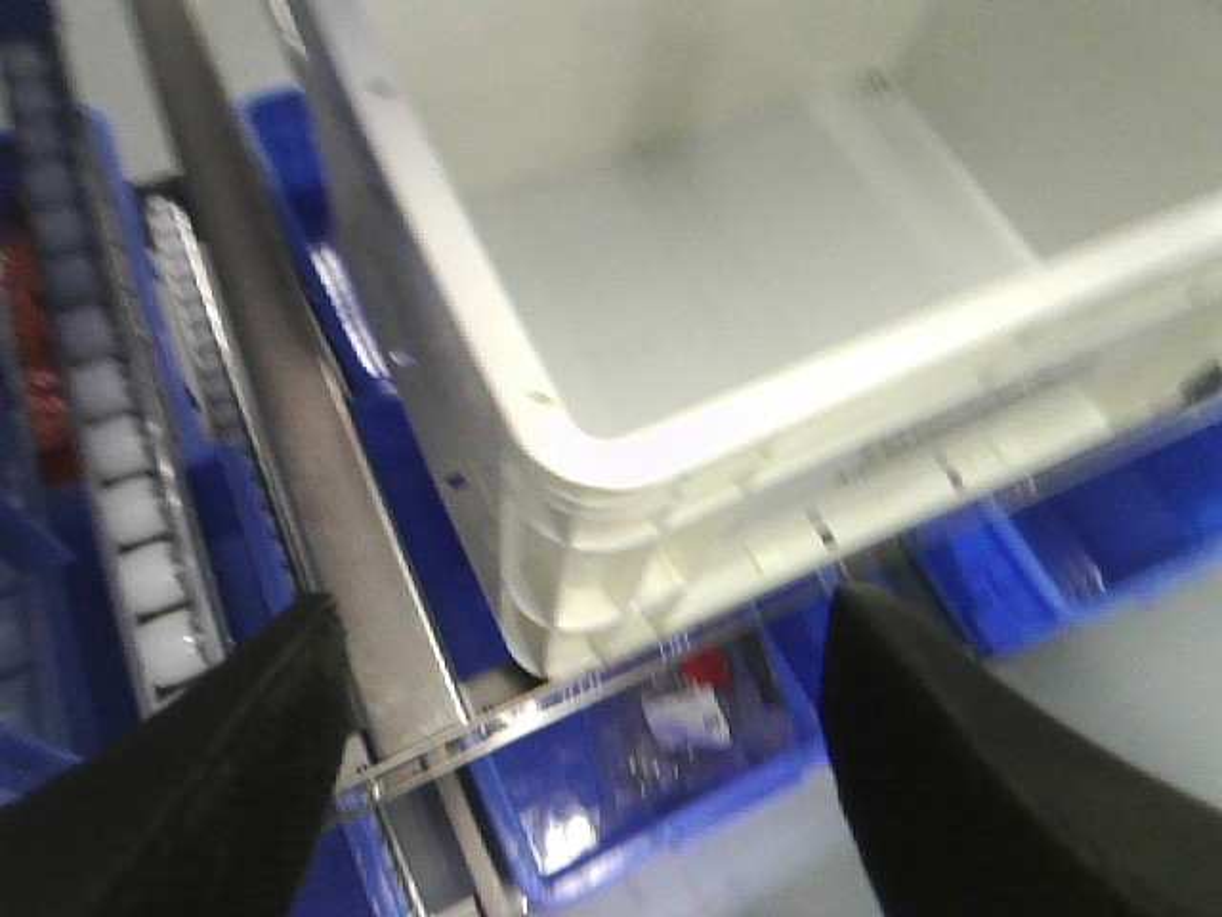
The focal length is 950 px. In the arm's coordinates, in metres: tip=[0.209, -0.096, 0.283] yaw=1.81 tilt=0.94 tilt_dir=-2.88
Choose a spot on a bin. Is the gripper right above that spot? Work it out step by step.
Bin: pixel (762, 287)
Where the gripper would land: (597, 899)
Gap right in the image ≈ 0.095 m
Gap up in the image ≈ 0.298 m
Image right, in the arm's axes = (cos(yaw), sin(yaw)) = (cos(1.81), sin(1.81)) = (-0.237, 0.972)
Image up, in the arm's axes = (-sin(yaw), cos(yaw)) = (-0.972, -0.237)
Move = gap right × image right + gap up × image up = 0.095 × (-0.237, 0.972) + 0.298 × (-0.972, -0.237) = (-0.312, 0.022) m
Goal = tip + move = (0.209, -0.096) + (-0.312, 0.022) = (-0.103, -0.074) m
Distance to move = √((-0.312)² + 0.022²) = 0.313 m
Lined up (within 0.02 m)? 0.313 ≥ 0.02, so no
